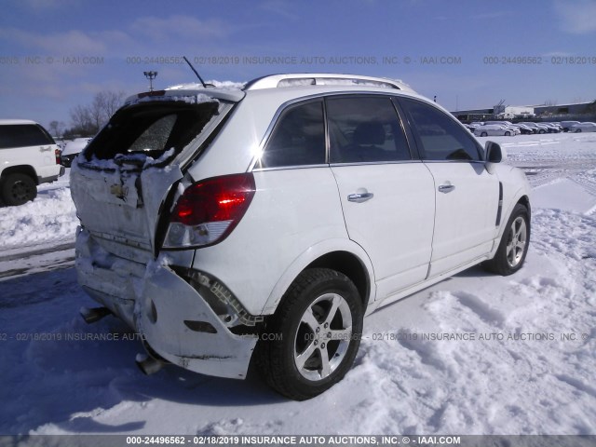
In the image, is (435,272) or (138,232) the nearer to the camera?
(138,232)

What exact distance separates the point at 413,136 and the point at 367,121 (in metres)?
0.50

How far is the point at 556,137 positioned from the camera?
140 ft

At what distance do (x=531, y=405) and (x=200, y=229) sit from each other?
7.04 ft

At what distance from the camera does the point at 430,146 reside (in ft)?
11.9

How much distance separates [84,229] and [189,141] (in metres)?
1.21

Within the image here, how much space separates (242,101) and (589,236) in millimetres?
5745

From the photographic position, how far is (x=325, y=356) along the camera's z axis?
2.73 m

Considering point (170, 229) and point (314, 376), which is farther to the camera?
point (314, 376)

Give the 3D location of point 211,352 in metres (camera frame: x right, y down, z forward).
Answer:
(-0.46, 0.68, 2.34)

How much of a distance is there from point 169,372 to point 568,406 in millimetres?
2471

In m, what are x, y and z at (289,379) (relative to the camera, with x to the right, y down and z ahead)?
(-0.05, 0.89, 2.51)

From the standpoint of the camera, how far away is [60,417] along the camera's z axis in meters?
2.50

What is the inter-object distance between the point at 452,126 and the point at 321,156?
1.80 m

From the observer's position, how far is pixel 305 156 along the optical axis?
2689 mm

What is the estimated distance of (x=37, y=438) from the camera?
2.33 metres

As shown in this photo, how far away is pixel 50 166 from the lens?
1109 centimetres

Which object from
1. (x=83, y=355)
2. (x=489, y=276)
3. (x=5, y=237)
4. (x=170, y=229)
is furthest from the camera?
(x=5, y=237)

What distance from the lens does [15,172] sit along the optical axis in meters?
10.3

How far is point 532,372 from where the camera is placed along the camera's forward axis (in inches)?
114

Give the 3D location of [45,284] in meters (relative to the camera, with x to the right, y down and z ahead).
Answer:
(-2.72, 0.66, 4.73)

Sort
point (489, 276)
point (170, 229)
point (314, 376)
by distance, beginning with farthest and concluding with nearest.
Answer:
point (489, 276)
point (314, 376)
point (170, 229)
